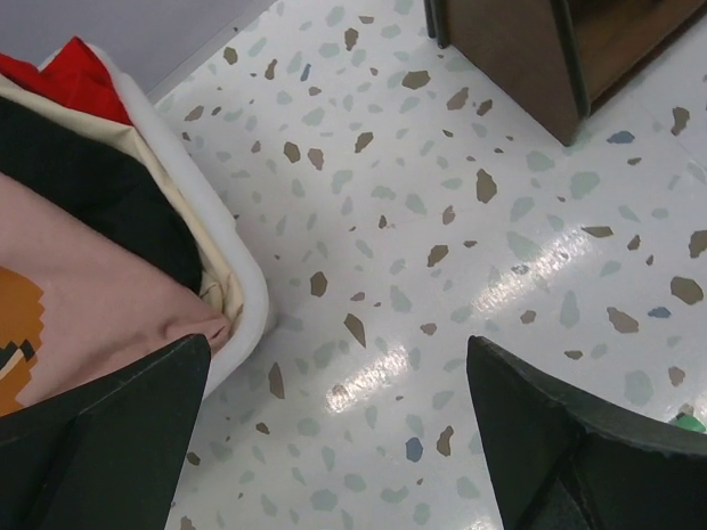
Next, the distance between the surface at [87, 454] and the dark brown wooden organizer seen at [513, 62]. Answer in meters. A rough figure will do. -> 0.29 meters
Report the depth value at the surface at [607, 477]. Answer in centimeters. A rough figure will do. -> 6 centimeters
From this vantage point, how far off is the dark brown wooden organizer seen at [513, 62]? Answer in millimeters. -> 275 millimeters
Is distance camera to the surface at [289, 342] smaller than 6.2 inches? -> no
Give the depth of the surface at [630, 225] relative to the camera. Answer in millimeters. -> 279 millimeters
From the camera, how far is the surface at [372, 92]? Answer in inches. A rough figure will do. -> 14 inches
